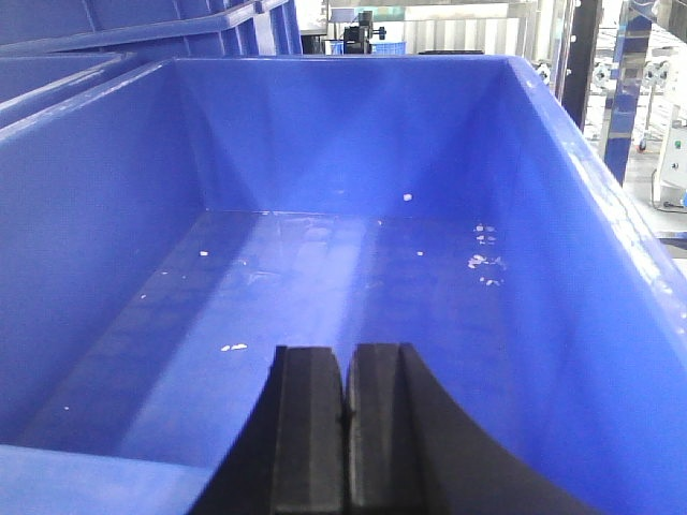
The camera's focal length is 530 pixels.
<question>Work out how far the spot at <412, 130> is from the camera's viewpoint. Reply in plain English.</question>
<answer>I'd estimate 536mm.</answer>
<question>Depth estimate for the spot at <16, 151>, please. Reply in plain English.</question>
<answer>Its depth is about 329mm.</answer>
<question>Kindly provide the distance between the spot at <424, 182> and the spot at <652, 391>. Reply in plain English.</question>
<answer>About 411mm, straight-line.</answer>
